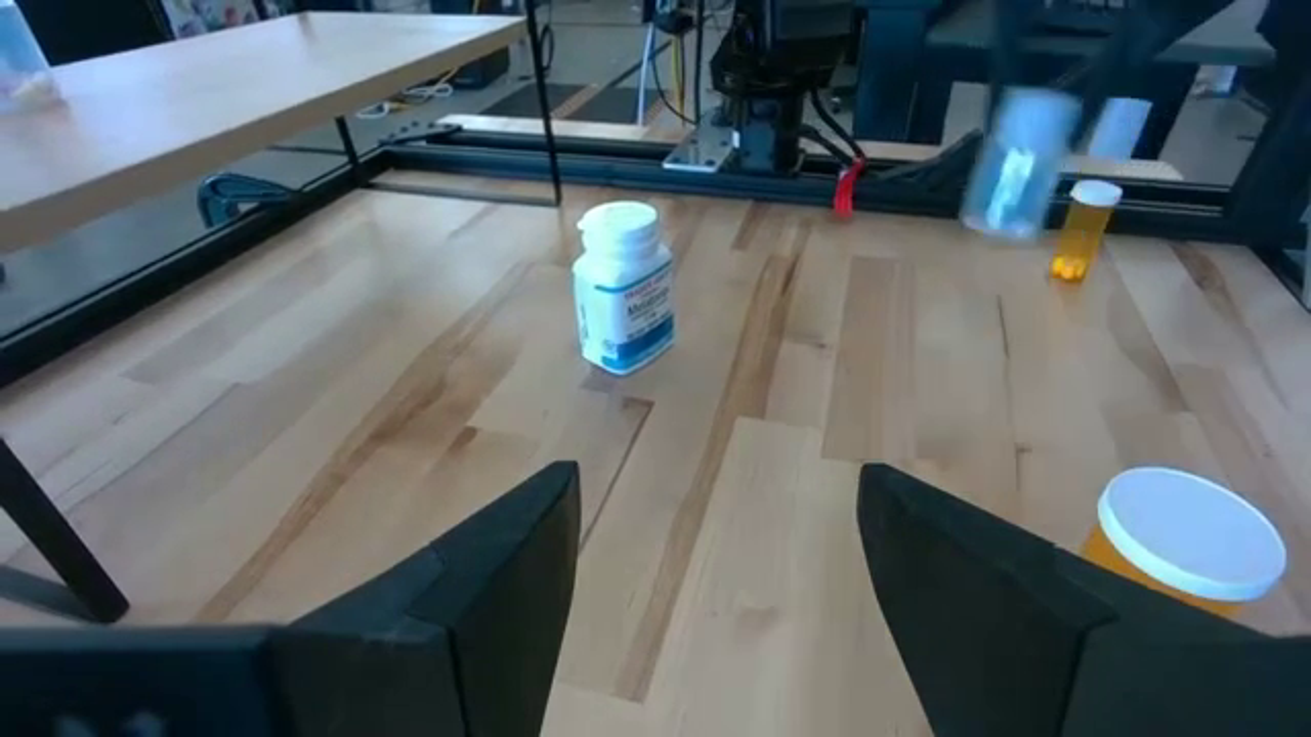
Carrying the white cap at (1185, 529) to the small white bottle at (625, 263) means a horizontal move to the left in the frame.
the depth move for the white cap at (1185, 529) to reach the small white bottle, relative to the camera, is farther
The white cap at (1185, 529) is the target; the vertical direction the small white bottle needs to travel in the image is down.
